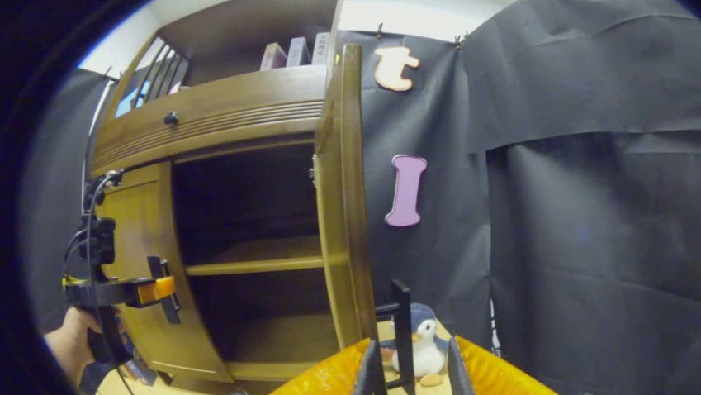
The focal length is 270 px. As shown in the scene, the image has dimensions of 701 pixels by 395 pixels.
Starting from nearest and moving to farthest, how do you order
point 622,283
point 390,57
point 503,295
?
1. point 622,283
2. point 503,295
3. point 390,57

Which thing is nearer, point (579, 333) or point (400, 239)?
point (579, 333)

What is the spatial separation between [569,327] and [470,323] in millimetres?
651

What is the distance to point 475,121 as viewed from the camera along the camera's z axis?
967 mm

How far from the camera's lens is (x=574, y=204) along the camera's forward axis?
0.475 m

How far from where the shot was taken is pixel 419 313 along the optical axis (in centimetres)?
48.3

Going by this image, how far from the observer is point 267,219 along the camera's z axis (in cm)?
70.0

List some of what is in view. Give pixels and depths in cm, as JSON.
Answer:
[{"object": "plush penguin", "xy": [422, 348], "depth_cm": 47.4}]

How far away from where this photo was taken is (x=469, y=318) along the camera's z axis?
3.288 ft

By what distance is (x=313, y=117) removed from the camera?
401 millimetres

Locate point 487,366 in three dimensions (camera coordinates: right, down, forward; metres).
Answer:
(0.056, 0.082, 0.080)

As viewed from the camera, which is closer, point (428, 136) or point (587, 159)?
point (587, 159)

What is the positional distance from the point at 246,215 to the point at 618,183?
92.5 cm

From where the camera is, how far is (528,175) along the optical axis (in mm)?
628

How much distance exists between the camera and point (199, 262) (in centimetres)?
45.4

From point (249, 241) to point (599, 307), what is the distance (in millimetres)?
875

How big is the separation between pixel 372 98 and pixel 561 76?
2.301 ft

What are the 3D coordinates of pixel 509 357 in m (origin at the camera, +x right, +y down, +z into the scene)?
(0.598, 0.707, 0.719)
